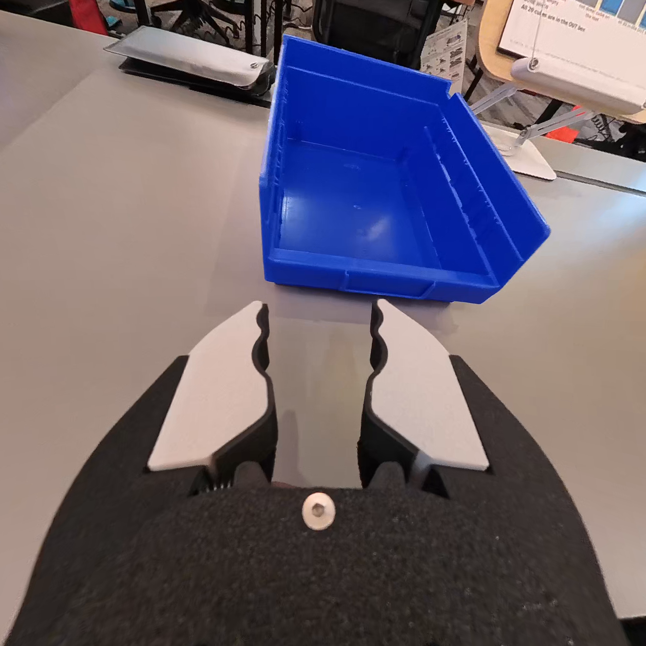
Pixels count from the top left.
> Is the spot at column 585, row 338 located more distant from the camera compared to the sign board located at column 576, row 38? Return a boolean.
False
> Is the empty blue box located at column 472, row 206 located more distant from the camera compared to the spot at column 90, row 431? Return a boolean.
True
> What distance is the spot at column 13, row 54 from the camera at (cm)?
38.9cm.
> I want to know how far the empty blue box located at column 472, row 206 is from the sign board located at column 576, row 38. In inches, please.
12.2in.
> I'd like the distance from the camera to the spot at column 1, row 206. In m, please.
0.235m.
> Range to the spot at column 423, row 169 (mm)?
363mm.
